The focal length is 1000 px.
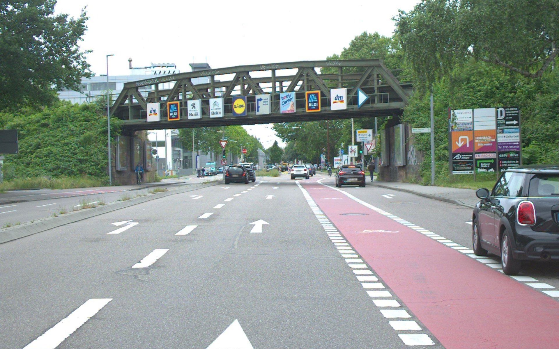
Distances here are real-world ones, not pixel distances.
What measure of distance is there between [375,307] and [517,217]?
292 centimetres

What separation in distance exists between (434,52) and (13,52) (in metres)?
25.1

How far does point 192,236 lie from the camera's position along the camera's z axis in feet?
65.4

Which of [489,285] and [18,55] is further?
[18,55]

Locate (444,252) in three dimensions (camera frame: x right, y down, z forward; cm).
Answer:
(274, 132, 1636)

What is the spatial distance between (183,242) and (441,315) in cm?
909

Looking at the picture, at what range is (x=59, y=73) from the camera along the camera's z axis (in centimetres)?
5435

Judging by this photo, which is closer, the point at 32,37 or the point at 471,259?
the point at 471,259

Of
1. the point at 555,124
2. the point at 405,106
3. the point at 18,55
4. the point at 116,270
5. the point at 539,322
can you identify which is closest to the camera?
the point at 539,322

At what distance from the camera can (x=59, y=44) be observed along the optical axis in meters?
55.1

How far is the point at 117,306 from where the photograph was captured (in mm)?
10422

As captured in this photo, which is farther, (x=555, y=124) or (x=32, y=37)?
(x=555, y=124)

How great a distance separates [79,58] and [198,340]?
2024 inches

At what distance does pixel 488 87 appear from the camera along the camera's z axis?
202ft

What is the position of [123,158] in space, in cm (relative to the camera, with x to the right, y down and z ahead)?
(-1234, -97, 7968)

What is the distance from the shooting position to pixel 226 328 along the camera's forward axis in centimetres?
907

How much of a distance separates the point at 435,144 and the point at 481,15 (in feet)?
79.4

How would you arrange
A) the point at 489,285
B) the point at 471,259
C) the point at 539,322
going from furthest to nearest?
the point at 471,259, the point at 489,285, the point at 539,322

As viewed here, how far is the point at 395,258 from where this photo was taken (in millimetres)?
15443

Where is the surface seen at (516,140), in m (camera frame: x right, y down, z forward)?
(12.20, -1.54, 50.97)

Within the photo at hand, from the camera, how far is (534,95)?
58.8m

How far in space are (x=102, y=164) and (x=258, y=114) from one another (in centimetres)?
1268

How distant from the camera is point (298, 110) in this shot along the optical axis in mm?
72498
